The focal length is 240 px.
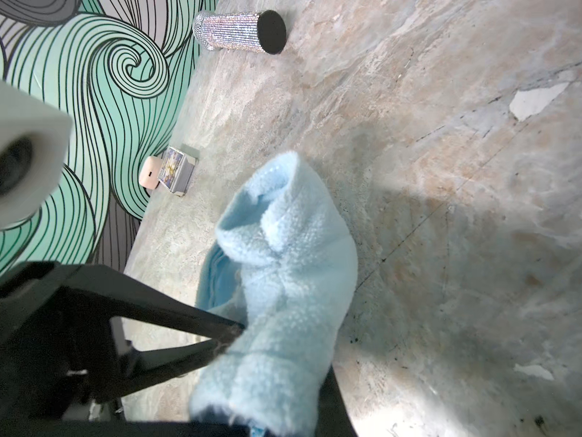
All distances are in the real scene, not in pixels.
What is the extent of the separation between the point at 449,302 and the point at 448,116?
96 millimetres

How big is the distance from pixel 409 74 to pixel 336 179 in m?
0.081

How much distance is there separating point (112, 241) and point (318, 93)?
52.5 centimetres

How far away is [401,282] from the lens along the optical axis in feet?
0.435

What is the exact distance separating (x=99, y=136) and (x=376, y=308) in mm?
572

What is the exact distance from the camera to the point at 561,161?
9.6 cm

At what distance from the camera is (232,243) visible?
0.326 ft

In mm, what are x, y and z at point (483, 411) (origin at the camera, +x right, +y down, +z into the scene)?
(81, 76, 98)

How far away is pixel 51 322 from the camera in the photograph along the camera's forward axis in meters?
0.103

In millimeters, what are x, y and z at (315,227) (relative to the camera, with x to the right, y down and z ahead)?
(10, 3, 96)

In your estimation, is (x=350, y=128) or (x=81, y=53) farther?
(x=81, y=53)

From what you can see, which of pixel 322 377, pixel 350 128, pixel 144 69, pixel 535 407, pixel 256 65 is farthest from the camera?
pixel 144 69

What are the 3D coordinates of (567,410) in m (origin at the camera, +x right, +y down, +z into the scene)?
(0.100, 0.065, 0.082)

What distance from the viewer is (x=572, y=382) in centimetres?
8.2

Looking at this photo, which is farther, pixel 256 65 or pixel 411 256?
pixel 256 65

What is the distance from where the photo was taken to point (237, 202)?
11.9 centimetres

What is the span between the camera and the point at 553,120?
0.330 ft

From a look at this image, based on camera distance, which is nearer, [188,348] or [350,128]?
[188,348]

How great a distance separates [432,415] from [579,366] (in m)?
0.059

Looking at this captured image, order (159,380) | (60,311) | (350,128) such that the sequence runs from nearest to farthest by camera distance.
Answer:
(60,311) < (159,380) < (350,128)

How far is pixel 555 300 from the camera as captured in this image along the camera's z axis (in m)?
0.089

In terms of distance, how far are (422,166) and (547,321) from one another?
0.086 metres

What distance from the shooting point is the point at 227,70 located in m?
0.388
